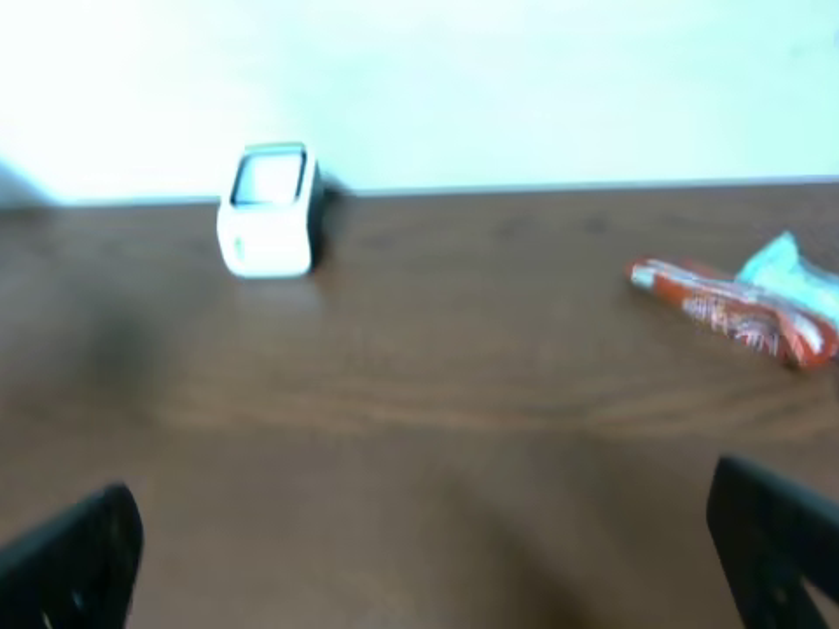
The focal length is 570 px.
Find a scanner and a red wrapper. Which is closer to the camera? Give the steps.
Scanner: at (270, 210), depth ≈ 52.0 cm
Red wrapper: at (736, 311), depth ≈ 42.4 cm
Depths: 42.4 < 52.0
Answer: red wrapper
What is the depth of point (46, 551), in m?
0.072
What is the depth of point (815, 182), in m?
0.597
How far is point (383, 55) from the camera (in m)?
0.564
